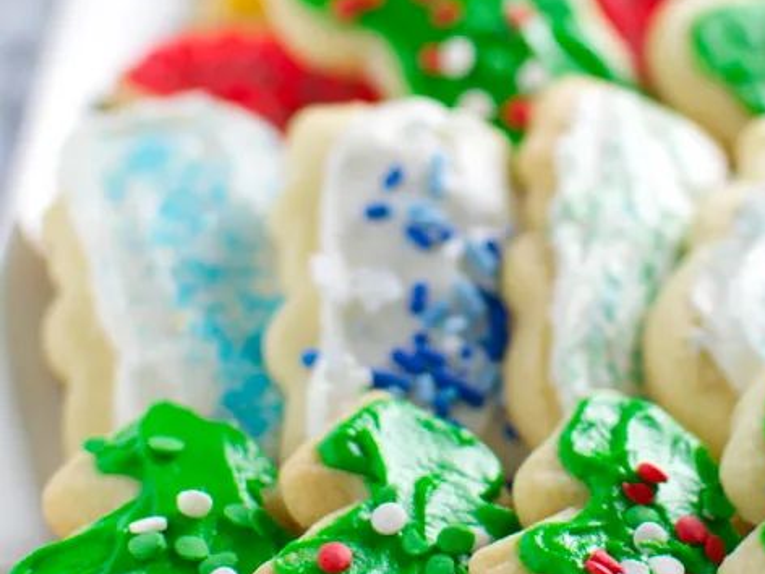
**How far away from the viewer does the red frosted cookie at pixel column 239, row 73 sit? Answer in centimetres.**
49

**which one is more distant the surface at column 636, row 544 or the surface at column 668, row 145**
surface at column 668, row 145

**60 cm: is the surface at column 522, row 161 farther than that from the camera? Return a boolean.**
false

